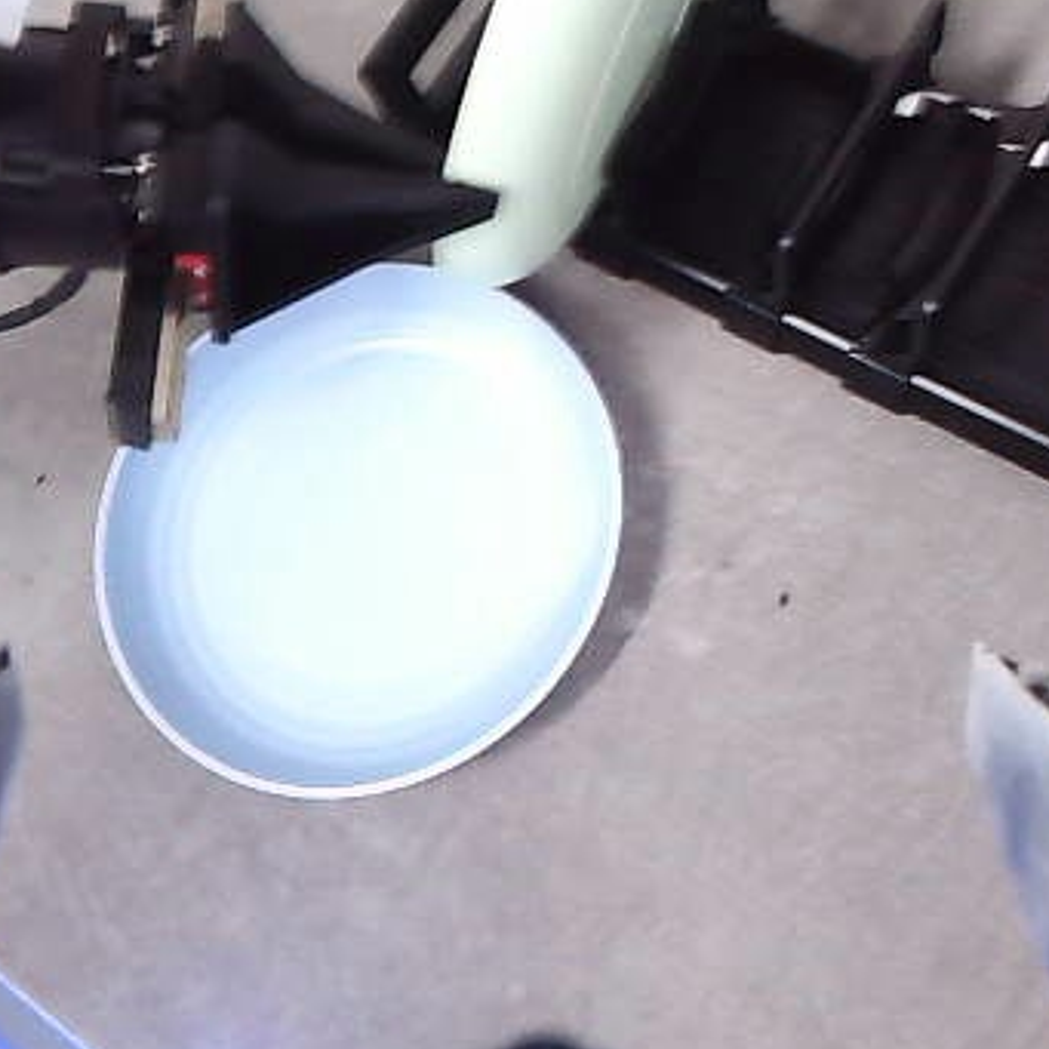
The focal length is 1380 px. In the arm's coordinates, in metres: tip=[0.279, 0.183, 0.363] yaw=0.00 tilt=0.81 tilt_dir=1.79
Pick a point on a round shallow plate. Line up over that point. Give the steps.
Round shallow plate: pixel (355, 576)
Where the gripper would land: (747, 933)
Gap right in the image ≈ -0.139 m
Gap up in the image ≈ 0.125 m
Image right, in the arm's axes = (cos(yaw), sin(yaw)) = (cos(0.00), sin(0.00)) = (1.000, 0.000)
Image up, in the arm's axes = (-sin(yaw), cos(yaw)) = (0.000, 1.000)
Move = gap right × image right + gap up × image up = -0.139 × (1.000, 0.000) + 0.125 × (0.000, 1.000) = (-0.139, 0.125) m
Goal = tip + move = (0.279, 0.183) + (-0.139, 0.125) = (0.140, 0.308) m
Distance to move = √((-0.139)² + 0.125²) = 0.187 m
Lined up before moving (within 0.02 m)? 0.187 ≥ 0.02, so no
